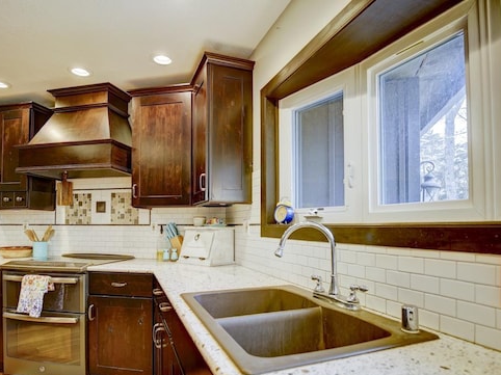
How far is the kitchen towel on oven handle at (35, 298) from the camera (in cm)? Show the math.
Endpoints: (39, 274), (32, 317)
Physical span ≈ 32.3 cm
Span in the image = √((39 - 32)² + (317 - 274)²) = 44 px
Focal length ≈ 300 px
Depth = focal length · physical span / span in the image = 300 · 32.3 / 44 = 220.2 cm
